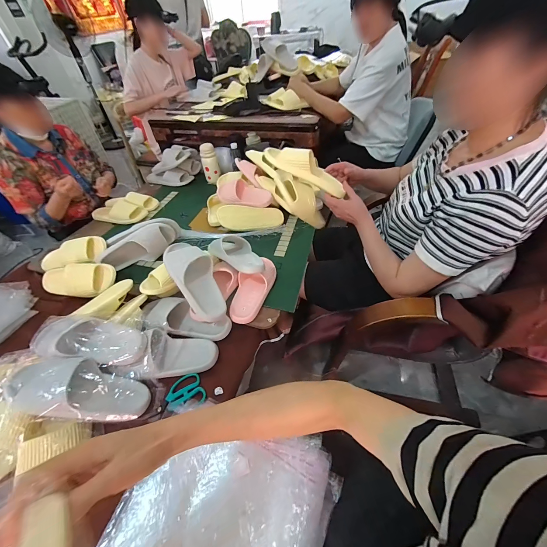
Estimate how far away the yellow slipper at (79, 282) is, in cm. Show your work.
Edges: (41, 280), (115, 280)
Actual size across the line of sight ≈ 23.6 cm
Apparent size = 115 − 41 = 74 px
Focal length ≈ 250 px
Distance from the camera = focal length × actual size ÷ apparent size = 250 × 23.6 ÷ 74 = 79.7 cm
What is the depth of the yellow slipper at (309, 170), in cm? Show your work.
Edges: (264, 151), (345, 193)
Actual size across the line of sight ≈ 25.4 cm
Apparent size = √((345 − 264)² + (193 − 151)²) = 91 px
Distance from the camera = focal length × actual size ÷ apparent size = 250 × 25.4 ÷ 91 = 69.8 cm
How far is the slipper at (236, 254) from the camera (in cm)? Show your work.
Edges: (215, 239), (264, 270)
Actual size across the line of sight ≈ 18.5 cm
Apparent size = √((264 − 215)² + (270 − 239)²) = 58 px
Distance from the camera = focal length × actual size ÷ apparent size = 250 × 18.5 ÷ 58 = 79.7 cm
